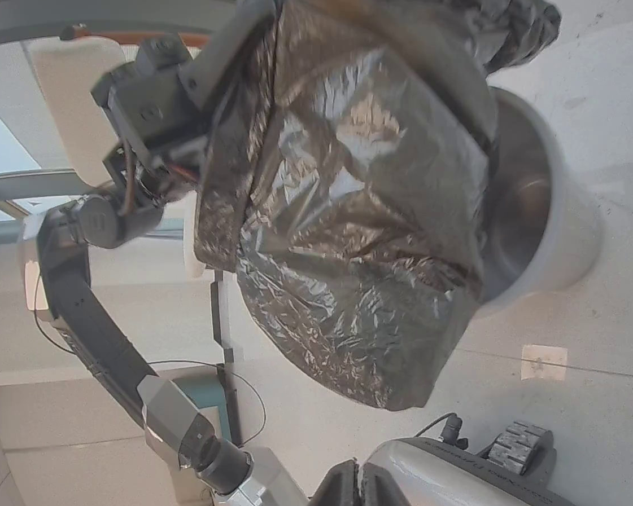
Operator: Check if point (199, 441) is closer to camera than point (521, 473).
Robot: no
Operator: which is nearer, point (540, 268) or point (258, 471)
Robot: It's point (540, 268).
